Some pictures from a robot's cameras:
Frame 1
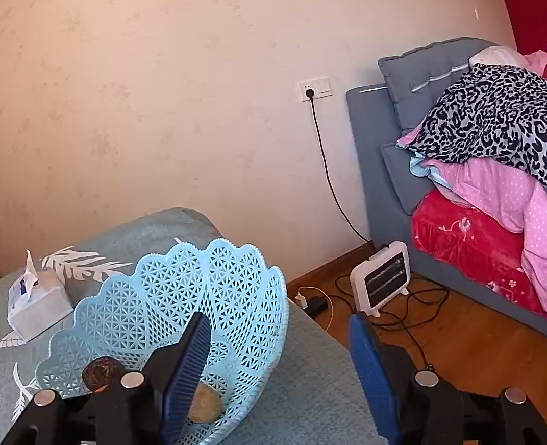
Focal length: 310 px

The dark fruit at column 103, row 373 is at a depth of 8 inches.
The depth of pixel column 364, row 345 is 4 inches.
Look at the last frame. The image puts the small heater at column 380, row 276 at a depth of 48 inches.
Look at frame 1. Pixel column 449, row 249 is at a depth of 44 inches.
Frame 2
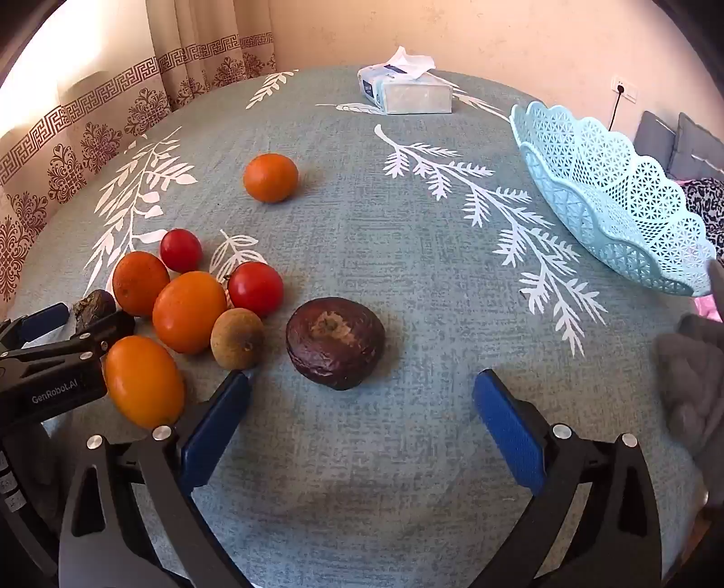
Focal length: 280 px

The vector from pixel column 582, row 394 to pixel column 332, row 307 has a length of 5 inches.
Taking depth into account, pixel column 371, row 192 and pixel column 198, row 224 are 5 inches apart.
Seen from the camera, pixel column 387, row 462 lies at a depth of 4 inches.
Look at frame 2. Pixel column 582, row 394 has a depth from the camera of 4 inches.
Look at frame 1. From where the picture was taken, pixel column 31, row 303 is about 12 inches away.
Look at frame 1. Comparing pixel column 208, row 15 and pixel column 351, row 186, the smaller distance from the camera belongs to pixel column 208, row 15.
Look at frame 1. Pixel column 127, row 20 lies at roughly 37 inches from the camera.
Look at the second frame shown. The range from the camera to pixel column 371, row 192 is 7 inches.
